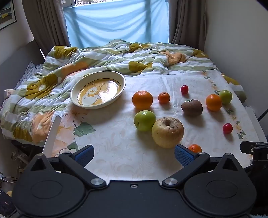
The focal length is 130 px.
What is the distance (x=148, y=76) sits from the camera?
0.47 meters

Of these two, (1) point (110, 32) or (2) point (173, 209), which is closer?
(2) point (173, 209)

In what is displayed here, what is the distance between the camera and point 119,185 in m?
0.06

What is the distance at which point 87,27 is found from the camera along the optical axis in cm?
119.2

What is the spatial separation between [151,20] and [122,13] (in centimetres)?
37.0

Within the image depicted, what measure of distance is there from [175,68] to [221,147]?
0.74 m

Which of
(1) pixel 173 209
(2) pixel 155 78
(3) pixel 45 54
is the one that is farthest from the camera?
(3) pixel 45 54

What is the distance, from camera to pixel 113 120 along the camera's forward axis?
0.34 meters

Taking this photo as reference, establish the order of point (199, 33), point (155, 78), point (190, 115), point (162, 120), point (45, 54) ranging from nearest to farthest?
point (162, 120)
point (190, 115)
point (155, 78)
point (199, 33)
point (45, 54)

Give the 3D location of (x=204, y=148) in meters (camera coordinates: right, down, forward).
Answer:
(0.177, 0.077, 0.267)

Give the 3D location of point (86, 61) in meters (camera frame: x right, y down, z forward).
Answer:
(-0.377, -0.437, 0.867)

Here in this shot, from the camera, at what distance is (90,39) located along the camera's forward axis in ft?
4.34

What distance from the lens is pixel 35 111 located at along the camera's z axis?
654 mm

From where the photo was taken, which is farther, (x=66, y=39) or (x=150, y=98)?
(x=66, y=39)

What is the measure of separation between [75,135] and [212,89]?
0.50m

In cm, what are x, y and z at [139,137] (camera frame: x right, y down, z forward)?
(1.3, 5.0, 30.3)

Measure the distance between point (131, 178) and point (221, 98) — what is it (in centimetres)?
34.5

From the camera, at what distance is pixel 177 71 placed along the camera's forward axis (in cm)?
83.0

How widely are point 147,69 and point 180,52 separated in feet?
1.72

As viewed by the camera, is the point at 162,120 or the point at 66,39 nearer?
the point at 162,120

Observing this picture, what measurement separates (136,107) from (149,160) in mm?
148

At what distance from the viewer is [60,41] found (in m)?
1.12

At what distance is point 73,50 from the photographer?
0.90 metres
